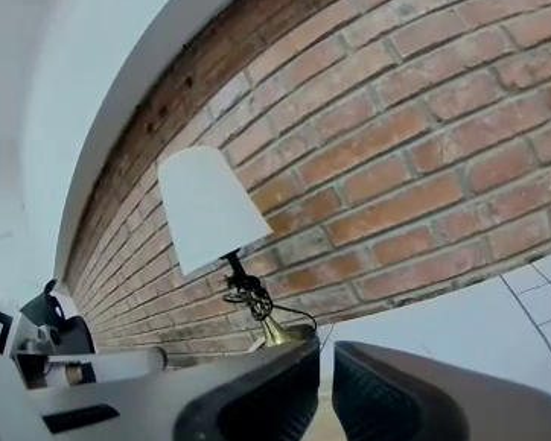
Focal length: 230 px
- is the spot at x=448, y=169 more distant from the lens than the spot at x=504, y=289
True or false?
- true
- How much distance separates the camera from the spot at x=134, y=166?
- 70.4 centimeters
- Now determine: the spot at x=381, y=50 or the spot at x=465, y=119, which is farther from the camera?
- the spot at x=381, y=50
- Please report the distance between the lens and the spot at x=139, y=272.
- 83.6 centimeters
